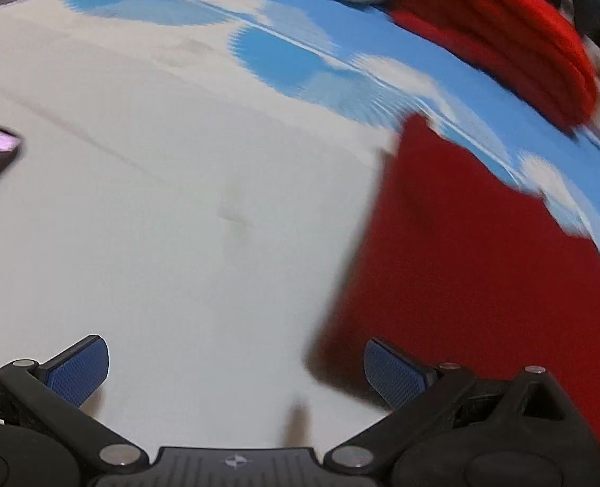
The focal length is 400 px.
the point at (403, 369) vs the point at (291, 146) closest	The point at (403, 369)
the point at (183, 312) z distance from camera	21.8 centimeters
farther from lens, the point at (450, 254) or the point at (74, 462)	The point at (450, 254)
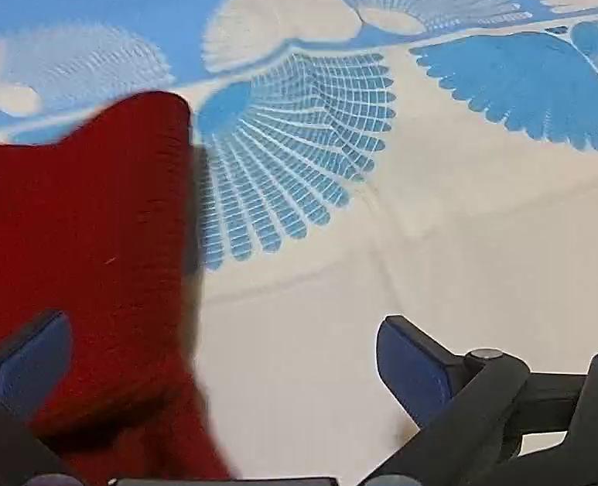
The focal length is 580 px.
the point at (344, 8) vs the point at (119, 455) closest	The point at (119, 455)
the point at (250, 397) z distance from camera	22.5 centimeters
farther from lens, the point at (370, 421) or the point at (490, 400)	The point at (370, 421)
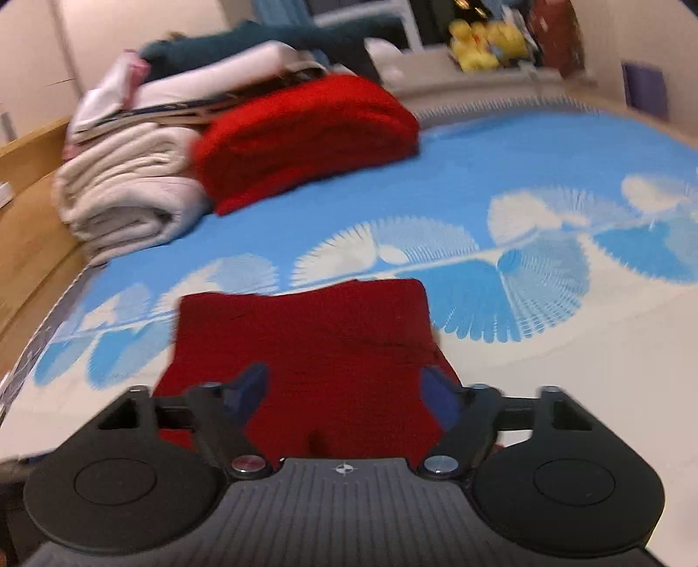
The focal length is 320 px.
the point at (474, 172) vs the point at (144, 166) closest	The point at (474, 172)
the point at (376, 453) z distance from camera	19.0 centimeters
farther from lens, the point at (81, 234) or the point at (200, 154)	The point at (81, 234)
